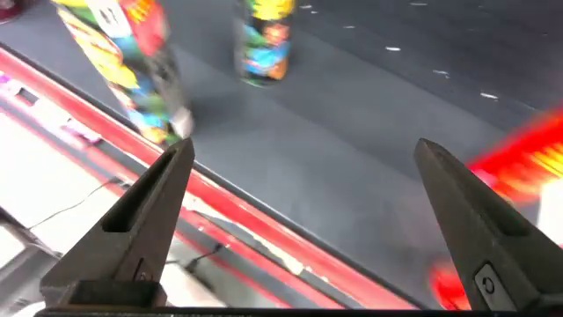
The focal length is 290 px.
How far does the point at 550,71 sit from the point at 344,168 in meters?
0.276

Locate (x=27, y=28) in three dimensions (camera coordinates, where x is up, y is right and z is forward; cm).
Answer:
(19.8, -37.6, 41.6)

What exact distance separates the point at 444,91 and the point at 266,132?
281 millimetres

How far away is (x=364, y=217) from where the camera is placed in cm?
34.0

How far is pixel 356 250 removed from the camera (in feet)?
1.059

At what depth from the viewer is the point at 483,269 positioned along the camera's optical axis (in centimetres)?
8.1

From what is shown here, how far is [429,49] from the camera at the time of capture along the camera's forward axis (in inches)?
15.58

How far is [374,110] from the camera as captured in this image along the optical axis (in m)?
0.411

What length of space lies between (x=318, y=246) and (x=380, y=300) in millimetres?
94

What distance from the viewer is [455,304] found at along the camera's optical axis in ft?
0.944

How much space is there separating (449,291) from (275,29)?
13.28 inches

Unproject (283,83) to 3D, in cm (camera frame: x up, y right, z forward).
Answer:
(11.2, 0.5, 41.0)

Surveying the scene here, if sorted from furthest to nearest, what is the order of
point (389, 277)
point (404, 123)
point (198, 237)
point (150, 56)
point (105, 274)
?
point (198, 237)
point (404, 123)
point (389, 277)
point (150, 56)
point (105, 274)

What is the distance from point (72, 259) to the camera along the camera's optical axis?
0.227ft

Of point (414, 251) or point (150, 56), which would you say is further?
point (414, 251)

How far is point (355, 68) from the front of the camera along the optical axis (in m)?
0.443

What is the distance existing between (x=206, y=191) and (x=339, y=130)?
0.634 ft

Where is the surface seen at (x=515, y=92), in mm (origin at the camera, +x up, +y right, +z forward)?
(94, 317, 378)

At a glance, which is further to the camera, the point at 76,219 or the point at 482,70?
the point at 76,219

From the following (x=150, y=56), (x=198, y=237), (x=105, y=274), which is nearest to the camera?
(x=105, y=274)

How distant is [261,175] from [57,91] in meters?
0.301

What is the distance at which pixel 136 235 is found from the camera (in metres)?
0.077

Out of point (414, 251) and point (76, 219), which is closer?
point (414, 251)
